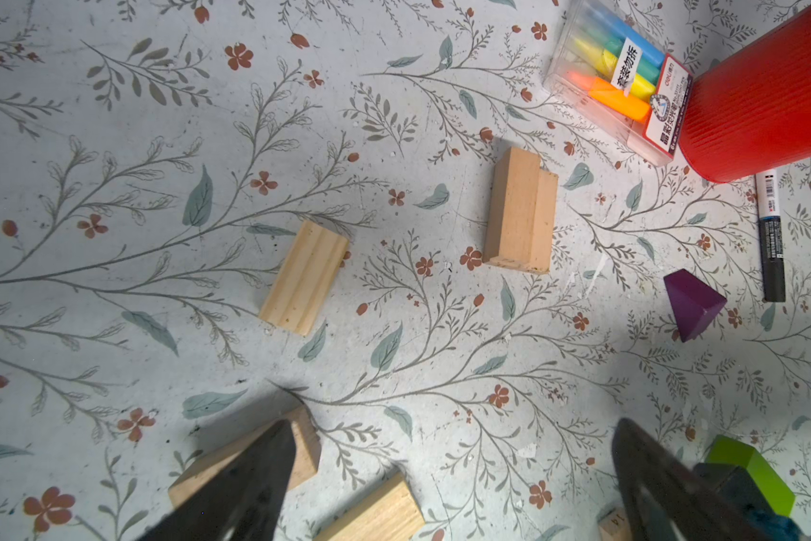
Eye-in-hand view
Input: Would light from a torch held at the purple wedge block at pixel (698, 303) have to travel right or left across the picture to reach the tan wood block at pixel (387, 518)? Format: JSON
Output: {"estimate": "left"}
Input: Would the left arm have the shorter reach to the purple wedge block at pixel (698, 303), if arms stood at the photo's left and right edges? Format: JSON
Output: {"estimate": "no"}
